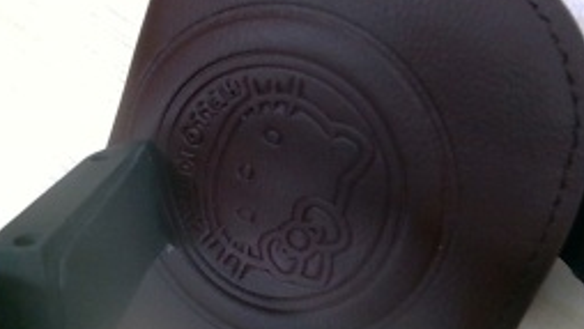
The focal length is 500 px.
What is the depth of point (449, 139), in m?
0.081
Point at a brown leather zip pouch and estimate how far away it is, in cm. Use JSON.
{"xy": [359, 100], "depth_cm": 8.4}
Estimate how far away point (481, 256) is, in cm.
8.3
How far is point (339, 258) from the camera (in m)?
0.090
